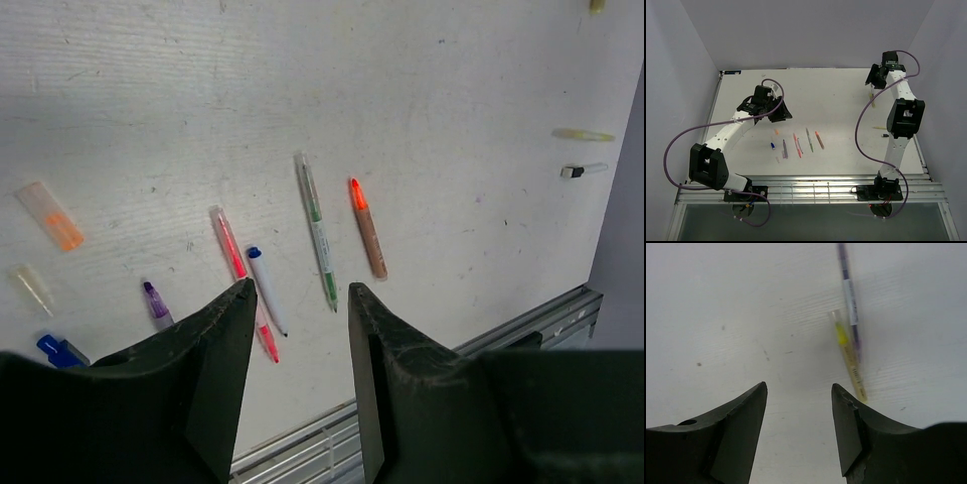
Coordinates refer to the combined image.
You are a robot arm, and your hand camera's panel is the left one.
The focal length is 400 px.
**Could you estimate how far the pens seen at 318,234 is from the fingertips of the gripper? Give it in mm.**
169 millimetres

